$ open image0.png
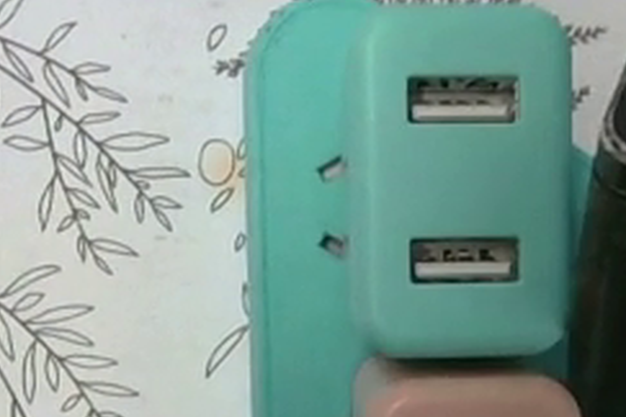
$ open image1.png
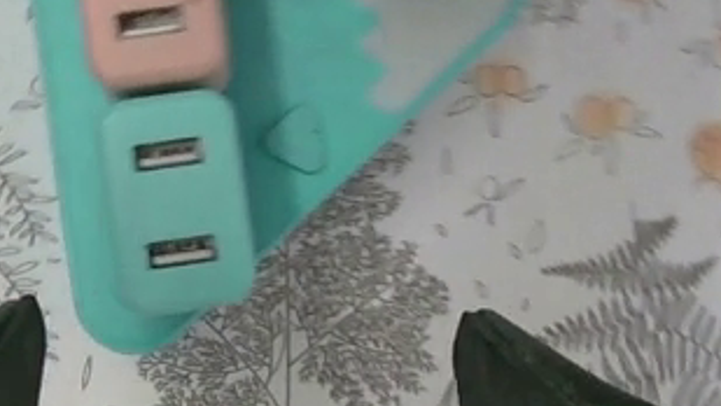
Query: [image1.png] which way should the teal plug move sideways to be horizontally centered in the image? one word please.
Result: right
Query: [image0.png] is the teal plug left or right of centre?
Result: right
